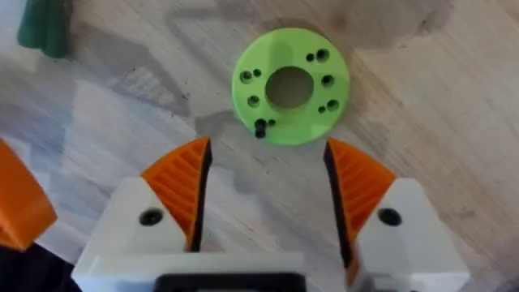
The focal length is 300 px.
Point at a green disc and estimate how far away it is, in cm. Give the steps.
Location: (296, 48)
Endpoints: (232, 86), (349, 86)
Span in pixels = 349 − 232 = 117 px
True span ≈ 8.8 cm
Depth = focal length × true span / span in pixels = 300 × 8.8 / 117 = 22.6 cm
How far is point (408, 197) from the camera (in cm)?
11.0
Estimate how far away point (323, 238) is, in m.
0.299
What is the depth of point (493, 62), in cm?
22.9
